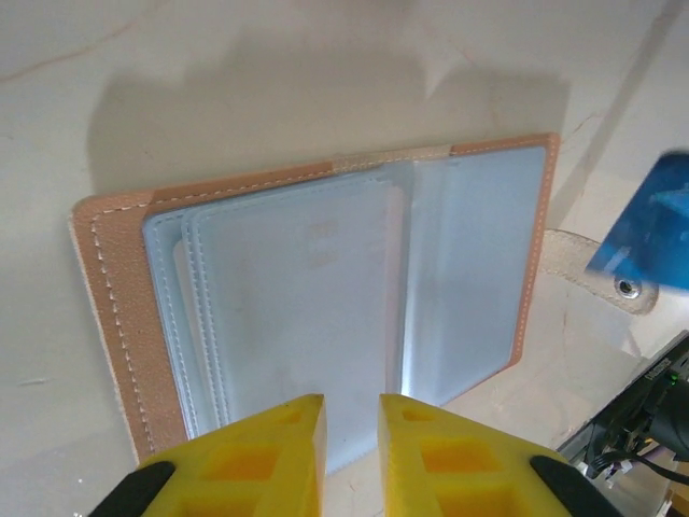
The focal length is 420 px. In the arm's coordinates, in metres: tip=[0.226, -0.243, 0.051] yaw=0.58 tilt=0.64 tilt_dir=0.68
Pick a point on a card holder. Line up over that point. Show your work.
Card holder: pixel (352, 279)
Spot straight below the gripper: (291, 358)
Gap right in the picture ~ 0.021 m
Gap up in the picture ~ 0.017 m
Picture right, in the arm's axes = (cos(yaw), sin(yaw)) = (cos(0.58), sin(0.58)) = (0.836, 0.548)
Picture up, in the arm's axes = (-sin(yaw), cos(yaw)) = (-0.548, 0.836)
Move = gap right * picture right + gap up * picture up = 0.021 * (0.836, 0.548) + 0.017 * (-0.548, 0.836) = (0.008, 0.026) m
Target = tip + move = (0.226, -0.243) + (0.008, 0.026) = (0.234, -0.217) m
Distance to move = sqrt(0.008**2 + 0.026**2) = 0.027 m
Already lined up (within 0.02 m)? 0.027 >= 0.02, so no
